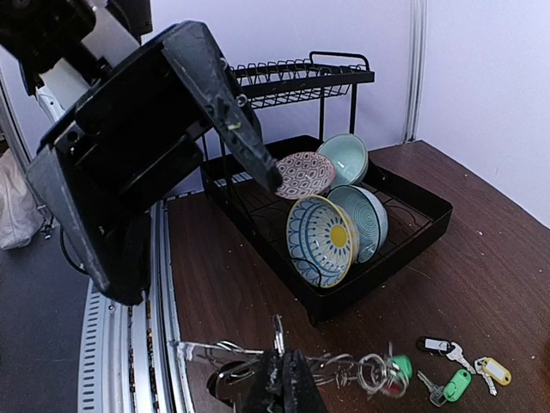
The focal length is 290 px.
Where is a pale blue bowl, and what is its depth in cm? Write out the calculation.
Location: (362, 204)
Endpoints: (347, 185), (378, 250)
Size in the image = sqrt((378 - 347)**2 + (250 - 185)**2) = 72 px
True size ~ 9.6 cm
Distance = focal length * true size / size in the image = 290 * 9.6 / 72 = 38.7 cm
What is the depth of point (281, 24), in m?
0.540
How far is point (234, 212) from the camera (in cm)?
47.3
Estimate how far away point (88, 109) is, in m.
0.100
